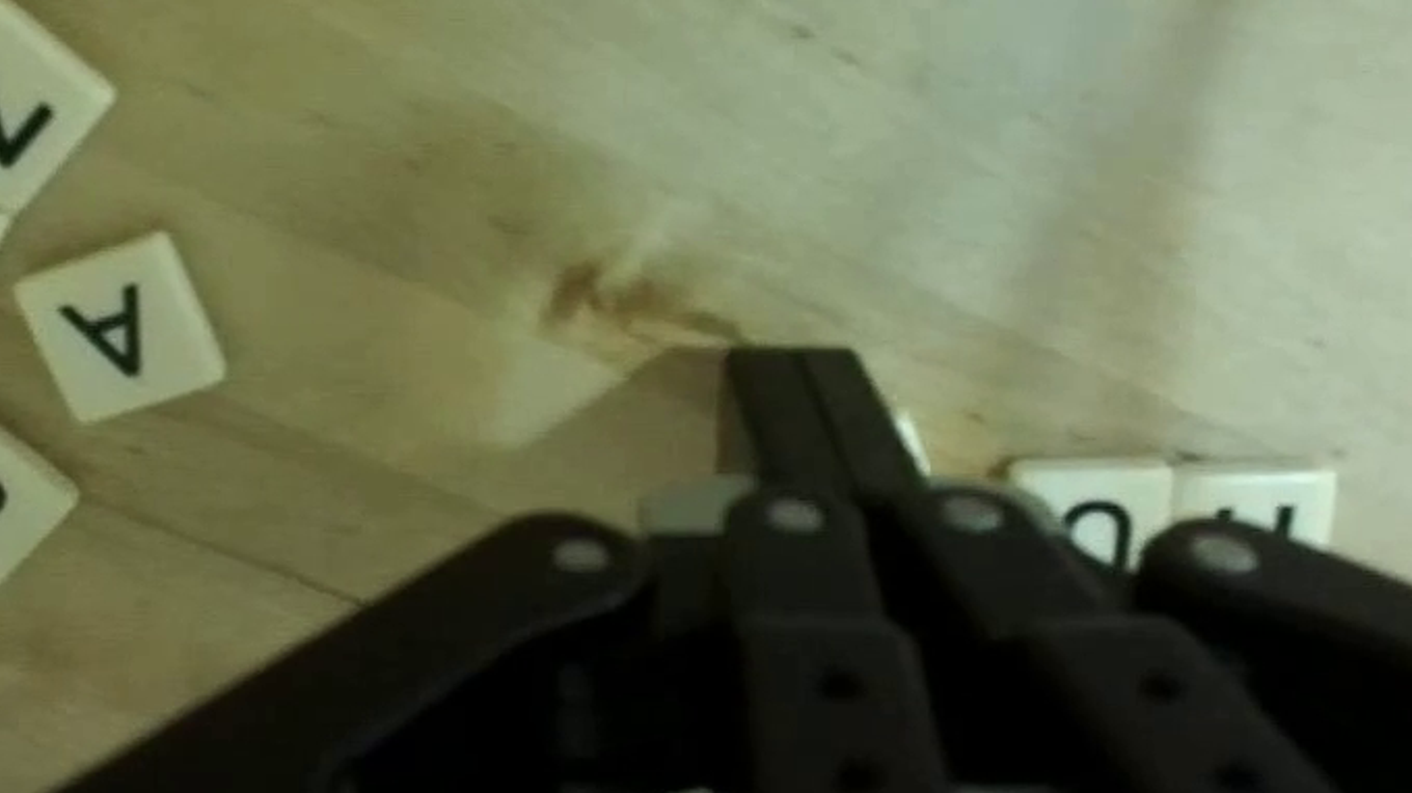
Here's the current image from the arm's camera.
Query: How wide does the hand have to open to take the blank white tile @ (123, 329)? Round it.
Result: 2 cm
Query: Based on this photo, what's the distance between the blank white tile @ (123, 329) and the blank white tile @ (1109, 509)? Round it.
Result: 12 cm
